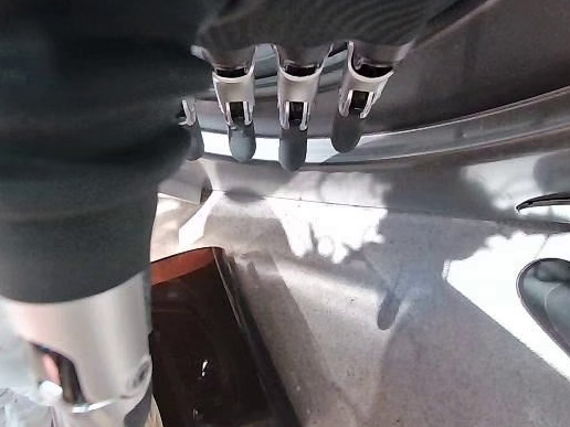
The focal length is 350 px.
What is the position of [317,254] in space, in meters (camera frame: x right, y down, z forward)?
(0.056, 0.072, 0.609)

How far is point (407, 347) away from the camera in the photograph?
0.503 metres

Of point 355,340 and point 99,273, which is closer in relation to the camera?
point 99,273

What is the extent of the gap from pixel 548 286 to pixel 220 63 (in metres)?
0.481

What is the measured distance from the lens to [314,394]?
0.529 meters

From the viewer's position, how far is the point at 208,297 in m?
0.588

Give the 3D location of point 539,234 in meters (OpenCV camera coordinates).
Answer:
(0.321, 0.029, 0.476)

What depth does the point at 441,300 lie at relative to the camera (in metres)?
0.505

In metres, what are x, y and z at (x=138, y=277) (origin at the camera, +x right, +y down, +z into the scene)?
(-0.031, 0.014, 0.071)

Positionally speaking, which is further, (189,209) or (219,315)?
(189,209)

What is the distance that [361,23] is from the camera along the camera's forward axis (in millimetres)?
75

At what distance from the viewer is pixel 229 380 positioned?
1.648 feet

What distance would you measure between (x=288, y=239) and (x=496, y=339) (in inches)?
13.35

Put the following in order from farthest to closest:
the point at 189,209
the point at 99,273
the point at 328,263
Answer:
the point at 189,209, the point at 328,263, the point at 99,273

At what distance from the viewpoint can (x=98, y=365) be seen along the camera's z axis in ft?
0.228

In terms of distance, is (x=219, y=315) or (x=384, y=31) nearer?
(x=384, y=31)

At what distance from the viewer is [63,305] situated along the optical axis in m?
0.063

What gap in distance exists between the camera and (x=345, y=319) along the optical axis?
1.804 ft

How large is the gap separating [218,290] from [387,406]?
0.321 m

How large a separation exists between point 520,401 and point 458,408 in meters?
0.069

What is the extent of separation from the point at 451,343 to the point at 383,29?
0.501 m

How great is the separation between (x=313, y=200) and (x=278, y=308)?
204mm

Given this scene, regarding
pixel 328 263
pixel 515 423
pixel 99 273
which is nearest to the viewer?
pixel 99 273
